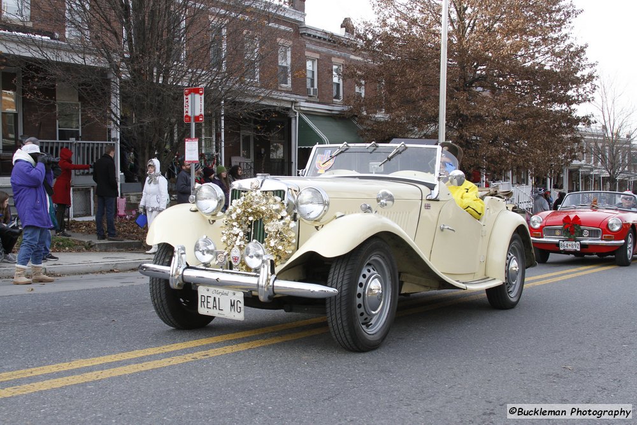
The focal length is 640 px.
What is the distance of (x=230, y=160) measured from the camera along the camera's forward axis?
23.3 metres

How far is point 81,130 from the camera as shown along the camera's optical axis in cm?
1811

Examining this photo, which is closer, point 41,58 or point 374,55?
point 41,58

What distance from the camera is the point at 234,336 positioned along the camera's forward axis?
5223 millimetres

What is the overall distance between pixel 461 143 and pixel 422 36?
4082 millimetres

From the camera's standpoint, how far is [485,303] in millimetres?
7195

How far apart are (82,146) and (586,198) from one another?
1242cm

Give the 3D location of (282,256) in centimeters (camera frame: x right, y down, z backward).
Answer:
(-26, 32, -464)

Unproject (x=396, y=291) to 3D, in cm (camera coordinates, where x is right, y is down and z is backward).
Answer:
(61, 61, -493)

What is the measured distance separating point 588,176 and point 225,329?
181 ft

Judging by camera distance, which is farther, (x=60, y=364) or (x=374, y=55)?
(x=374, y=55)

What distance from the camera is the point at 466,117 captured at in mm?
22469

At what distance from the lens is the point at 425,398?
3785 mm

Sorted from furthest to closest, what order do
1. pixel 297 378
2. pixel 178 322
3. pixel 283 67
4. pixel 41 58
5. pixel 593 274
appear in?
1. pixel 283 67
2. pixel 41 58
3. pixel 593 274
4. pixel 178 322
5. pixel 297 378

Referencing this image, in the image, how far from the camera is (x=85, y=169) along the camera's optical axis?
1670 cm

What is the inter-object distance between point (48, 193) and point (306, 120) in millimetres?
13959

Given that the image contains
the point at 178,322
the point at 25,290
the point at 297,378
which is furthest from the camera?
the point at 25,290

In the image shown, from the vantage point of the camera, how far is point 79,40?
43.6ft

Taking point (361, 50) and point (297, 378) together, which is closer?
point (297, 378)

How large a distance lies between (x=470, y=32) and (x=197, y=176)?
1218cm

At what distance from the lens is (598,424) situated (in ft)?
11.4

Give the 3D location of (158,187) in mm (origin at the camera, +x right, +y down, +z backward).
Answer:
(-3069, -488, -12172)

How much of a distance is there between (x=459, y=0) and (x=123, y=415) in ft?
70.5
